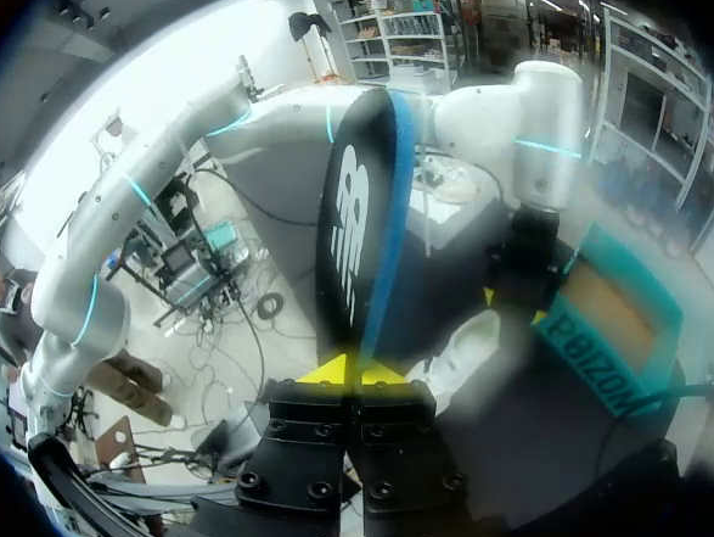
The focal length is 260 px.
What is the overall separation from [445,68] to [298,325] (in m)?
3.447

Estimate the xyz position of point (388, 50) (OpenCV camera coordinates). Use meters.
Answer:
(0.497, -3.373, 2.904)

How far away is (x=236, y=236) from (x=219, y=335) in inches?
33.71

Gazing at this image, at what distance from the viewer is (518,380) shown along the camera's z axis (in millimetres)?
444

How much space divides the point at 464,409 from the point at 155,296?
113.08 inches

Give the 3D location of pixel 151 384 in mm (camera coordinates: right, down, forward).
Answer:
(-1522, 871, 1304)

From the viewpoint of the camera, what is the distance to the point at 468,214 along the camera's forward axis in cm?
68.3

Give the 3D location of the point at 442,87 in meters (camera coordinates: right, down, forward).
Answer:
(0.927, -1.955, 2.163)

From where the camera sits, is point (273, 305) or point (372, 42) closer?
point (273, 305)

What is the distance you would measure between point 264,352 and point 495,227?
1.424 metres

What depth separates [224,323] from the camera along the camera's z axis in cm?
167.3

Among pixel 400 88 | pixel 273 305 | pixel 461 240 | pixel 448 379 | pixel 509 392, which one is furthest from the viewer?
pixel 400 88

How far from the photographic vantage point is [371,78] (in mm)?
3948

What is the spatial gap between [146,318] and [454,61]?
4.790m

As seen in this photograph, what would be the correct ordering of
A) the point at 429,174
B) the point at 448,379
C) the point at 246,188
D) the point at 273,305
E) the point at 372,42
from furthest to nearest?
the point at 372,42 → the point at 273,305 → the point at 246,188 → the point at 429,174 → the point at 448,379

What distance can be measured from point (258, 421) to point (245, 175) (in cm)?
126.4

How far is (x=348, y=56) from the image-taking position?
3.698 metres

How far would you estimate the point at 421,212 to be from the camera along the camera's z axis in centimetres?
64.8

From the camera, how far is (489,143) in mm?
257

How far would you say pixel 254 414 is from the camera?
3.236ft

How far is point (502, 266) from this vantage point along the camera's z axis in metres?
0.357

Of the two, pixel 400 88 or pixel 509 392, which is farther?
pixel 400 88

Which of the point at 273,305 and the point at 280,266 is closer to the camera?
the point at 280,266
